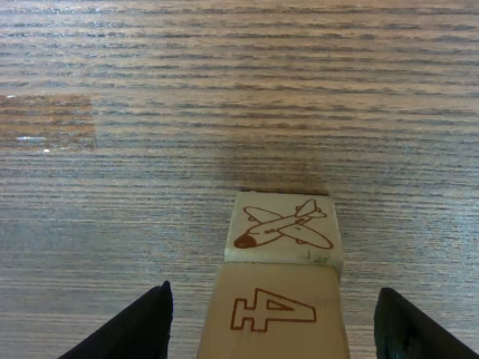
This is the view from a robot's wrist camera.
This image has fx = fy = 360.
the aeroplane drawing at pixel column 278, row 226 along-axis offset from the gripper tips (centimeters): 1.2
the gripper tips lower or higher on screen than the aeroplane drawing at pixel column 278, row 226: lower
